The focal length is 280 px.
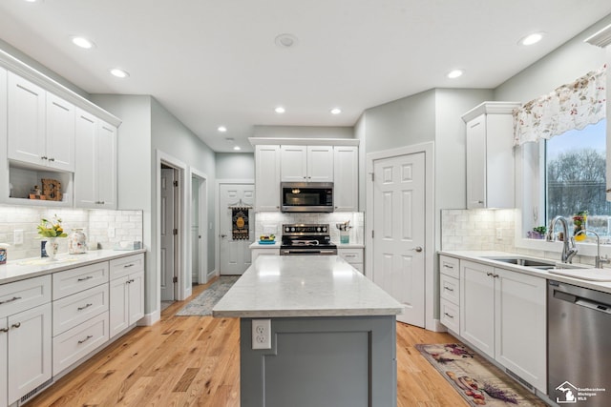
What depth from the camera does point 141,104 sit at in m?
3.34

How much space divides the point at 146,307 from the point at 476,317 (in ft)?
11.6

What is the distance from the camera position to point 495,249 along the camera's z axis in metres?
3.15

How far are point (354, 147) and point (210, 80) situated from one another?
2229 mm

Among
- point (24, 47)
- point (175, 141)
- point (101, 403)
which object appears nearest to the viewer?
point (101, 403)

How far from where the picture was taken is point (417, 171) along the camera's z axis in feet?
11.0

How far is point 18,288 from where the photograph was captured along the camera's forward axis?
1.81 meters

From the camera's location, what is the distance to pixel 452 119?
127 inches

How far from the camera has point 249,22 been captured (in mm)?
2109

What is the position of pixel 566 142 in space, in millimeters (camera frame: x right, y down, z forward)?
(2320, -543, 2508)

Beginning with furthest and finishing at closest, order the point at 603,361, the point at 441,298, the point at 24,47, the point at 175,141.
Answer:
1. the point at 175,141
2. the point at 441,298
3. the point at 24,47
4. the point at 603,361

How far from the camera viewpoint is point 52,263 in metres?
2.23

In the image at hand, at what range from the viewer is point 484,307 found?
8.03 feet

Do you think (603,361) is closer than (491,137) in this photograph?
Yes

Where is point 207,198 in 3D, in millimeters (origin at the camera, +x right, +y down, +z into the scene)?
(-1932, -94, 5570)

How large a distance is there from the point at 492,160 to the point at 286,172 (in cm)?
259

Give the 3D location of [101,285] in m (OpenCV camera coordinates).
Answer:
(-1.87, 0.75, 2.59)

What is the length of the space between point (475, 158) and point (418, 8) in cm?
172

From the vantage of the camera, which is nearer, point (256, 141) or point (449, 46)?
point (449, 46)

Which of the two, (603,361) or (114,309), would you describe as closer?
(603,361)

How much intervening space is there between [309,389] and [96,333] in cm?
234

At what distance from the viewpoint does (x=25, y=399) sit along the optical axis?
1924mm

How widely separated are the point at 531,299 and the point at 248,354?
2000 mm
